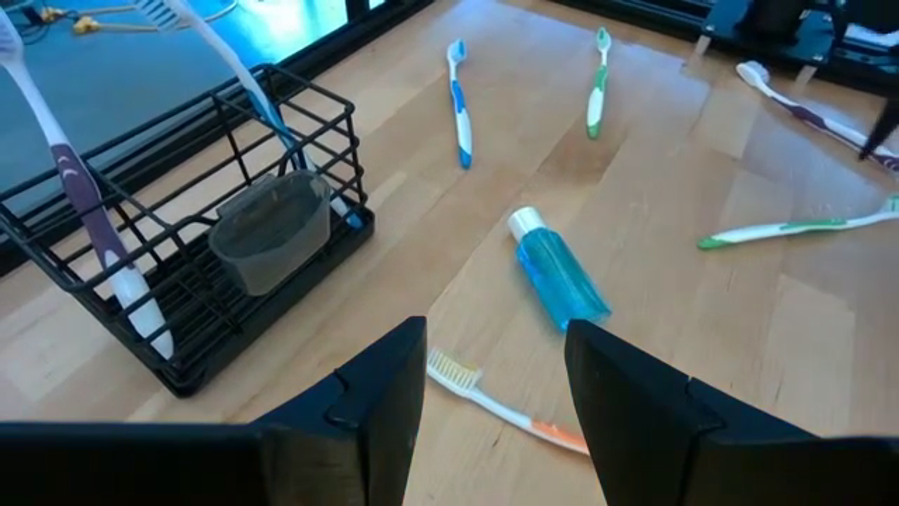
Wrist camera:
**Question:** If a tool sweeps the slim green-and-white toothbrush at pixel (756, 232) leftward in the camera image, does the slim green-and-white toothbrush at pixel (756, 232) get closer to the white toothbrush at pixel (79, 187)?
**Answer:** yes

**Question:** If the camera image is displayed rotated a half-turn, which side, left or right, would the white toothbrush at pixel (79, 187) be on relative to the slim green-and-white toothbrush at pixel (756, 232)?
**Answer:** right

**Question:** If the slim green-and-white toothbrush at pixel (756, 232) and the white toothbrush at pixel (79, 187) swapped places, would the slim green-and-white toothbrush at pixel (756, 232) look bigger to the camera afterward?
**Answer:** yes

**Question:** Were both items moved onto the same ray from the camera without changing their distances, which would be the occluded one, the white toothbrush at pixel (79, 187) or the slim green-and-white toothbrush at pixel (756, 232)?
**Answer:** the slim green-and-white toothbrush

